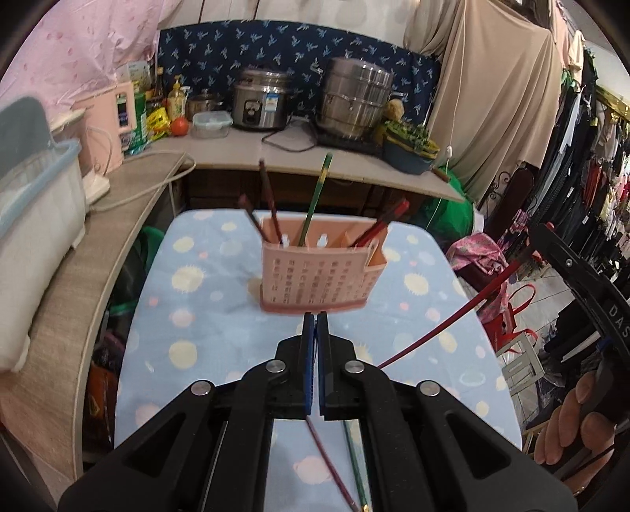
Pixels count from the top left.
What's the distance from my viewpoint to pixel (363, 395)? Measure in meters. Around 0.066 m.
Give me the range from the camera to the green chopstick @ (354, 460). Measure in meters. 0.233 m, roughly.
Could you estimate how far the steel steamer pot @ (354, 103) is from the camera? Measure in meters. Maybe 0.755 m.
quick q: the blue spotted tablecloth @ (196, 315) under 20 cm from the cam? no
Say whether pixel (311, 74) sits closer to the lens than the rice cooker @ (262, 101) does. no
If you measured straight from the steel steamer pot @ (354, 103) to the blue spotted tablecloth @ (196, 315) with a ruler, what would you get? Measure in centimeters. roughly 83.7 cm
